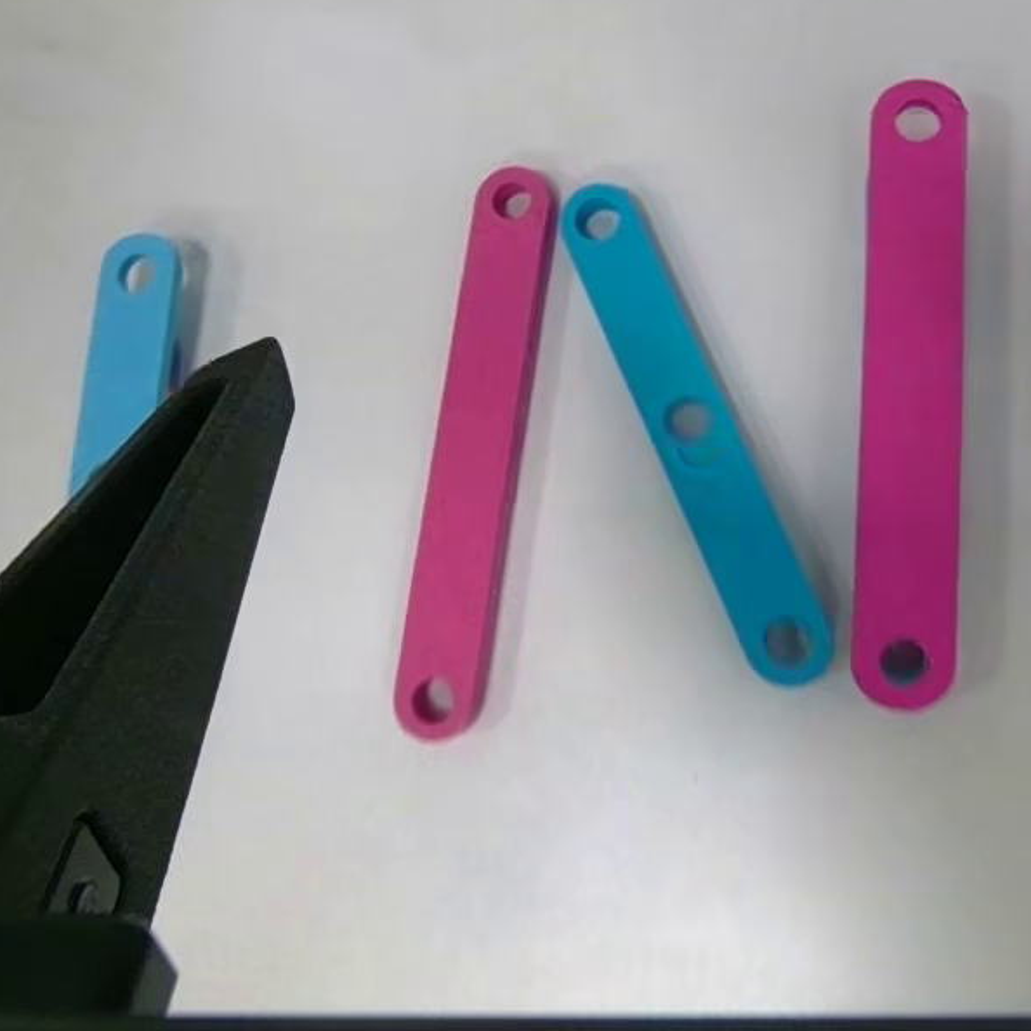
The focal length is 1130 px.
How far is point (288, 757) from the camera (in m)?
0.246
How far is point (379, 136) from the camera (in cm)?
27.6
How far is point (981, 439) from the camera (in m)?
0.233
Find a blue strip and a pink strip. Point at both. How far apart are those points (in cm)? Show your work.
Blue strip: pixel (670, 377), depth ≈ 24.1 cm
Pink strip: pixel (509, 243), depth ≈ 25.4 cm
Offset in the image plane ≈ 4.7 cm
Depth offset = 25.4 - 24.1 = 1.3 cm
Straight-line distance = sqrt(offset in the image plane^2 + depth offset^2) = sqrt(4.7^2 + 1.3^2) = 4.9 cm
